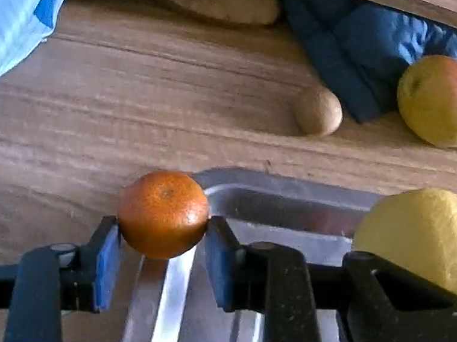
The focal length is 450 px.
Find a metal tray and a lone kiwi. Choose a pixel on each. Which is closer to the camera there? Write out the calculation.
Metal tray: at (285, 203), depth ≈ 19.8 cm
Lone kiwi: at (318, 111), depth ≈ 22.8 cm
Comparison: 19.8 < 22.8
Closer to the camera: metal tray
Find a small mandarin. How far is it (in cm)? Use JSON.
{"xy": [164, 215], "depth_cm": 14.3}
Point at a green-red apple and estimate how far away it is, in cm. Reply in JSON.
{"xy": [442, 100], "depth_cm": 21.3}
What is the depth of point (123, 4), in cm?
29.3
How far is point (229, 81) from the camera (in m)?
0.259
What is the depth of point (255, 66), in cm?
26.8
